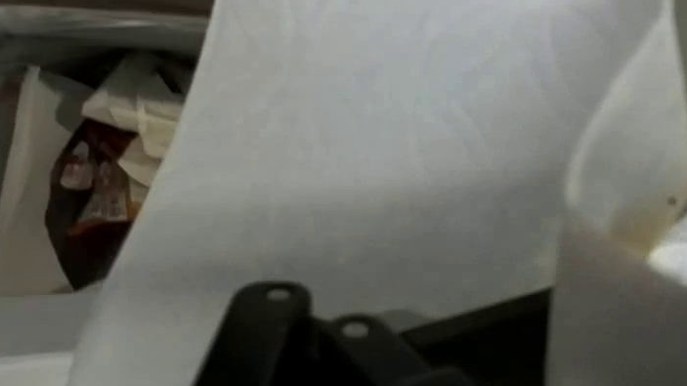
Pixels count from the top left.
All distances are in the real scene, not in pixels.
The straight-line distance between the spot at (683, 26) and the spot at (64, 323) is 40 centimeters.
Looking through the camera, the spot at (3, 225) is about 56 centimeters away.
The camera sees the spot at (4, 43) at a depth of 47 centimeters.
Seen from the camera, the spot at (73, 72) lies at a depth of 60 centimeters.
